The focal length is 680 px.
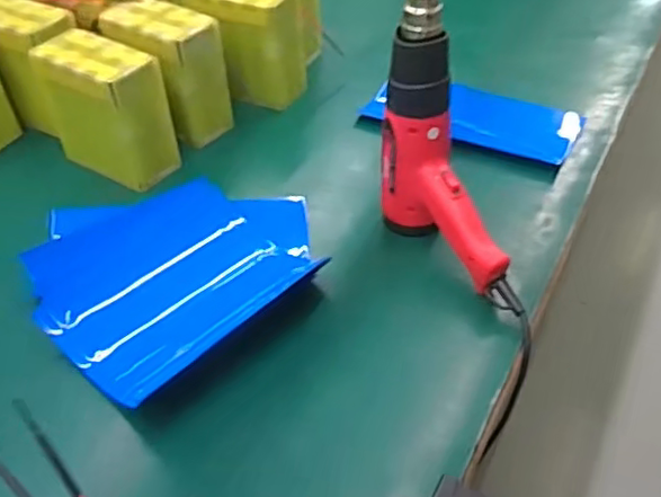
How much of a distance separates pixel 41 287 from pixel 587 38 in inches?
33.37

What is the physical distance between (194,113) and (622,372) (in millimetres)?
1088

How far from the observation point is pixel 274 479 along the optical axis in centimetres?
58.3

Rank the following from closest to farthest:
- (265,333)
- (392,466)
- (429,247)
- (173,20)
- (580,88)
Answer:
1. (392,466)
2. (265,333)
3. (429,247)
4. (173,20)
5. (580,88)

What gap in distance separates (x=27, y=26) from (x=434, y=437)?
70.1 cm

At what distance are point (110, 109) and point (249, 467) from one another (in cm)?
43.3

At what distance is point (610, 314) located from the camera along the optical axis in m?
1.521

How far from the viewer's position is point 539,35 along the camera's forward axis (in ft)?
3.599

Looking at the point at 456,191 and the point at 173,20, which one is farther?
the point at 173,20

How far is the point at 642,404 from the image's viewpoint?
1.758 m

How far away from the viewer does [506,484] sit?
1447 mm

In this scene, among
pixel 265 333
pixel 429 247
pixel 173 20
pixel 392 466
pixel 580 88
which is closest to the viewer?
pixel 392 466

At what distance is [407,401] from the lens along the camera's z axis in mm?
615

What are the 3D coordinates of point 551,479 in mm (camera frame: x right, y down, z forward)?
(482, 503, 1414)

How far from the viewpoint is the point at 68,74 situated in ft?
2.654

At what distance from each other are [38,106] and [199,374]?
0.488m

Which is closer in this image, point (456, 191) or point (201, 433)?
point (201, 433)

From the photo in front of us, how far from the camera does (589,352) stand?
1.503 metres

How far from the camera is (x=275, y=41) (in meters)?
0.947

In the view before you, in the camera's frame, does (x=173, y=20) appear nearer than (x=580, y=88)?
Yes

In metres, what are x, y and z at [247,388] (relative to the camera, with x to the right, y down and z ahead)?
(-0.076, 0.131, 0.625)

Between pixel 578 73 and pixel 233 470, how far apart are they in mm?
776

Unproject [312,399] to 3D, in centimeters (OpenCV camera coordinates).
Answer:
(-1.6, 14.2, 62.4)
